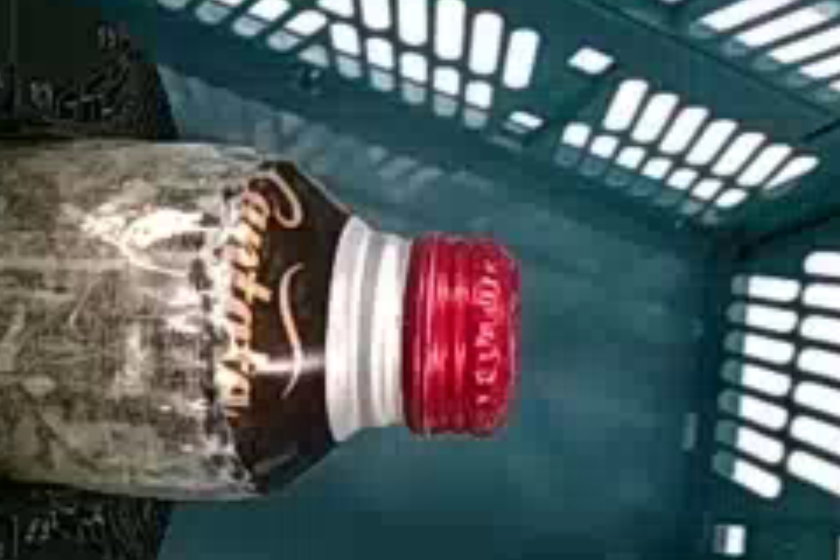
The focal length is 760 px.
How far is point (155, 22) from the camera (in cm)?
28.3
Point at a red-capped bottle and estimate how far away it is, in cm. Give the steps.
Position in the image: (124, 323)
Endpoints: (160, 494), (176, 144)
Apparent span = sqrt((176 - 160)**2 + (494 - 144)**2) = 350 px
Physical span ~ 7.0 cm
Depth = focal length * physical span / apparent span = 760 * 7.0 / 350 = 15.2 cm
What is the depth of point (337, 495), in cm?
29.1
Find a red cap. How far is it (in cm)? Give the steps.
Position in the image: (463, 306)
Endpoints: (456, 431), (466, 238)
Apparent span = sqrt((466 - 456)**2 + (431 - 238)**2) = 193 px
Physical span ~ 3.9 cm
Depth = focal length * physical span / apparent span = 760 * 3.9 / 193 = 15.4 cm
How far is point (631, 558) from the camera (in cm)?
33.0
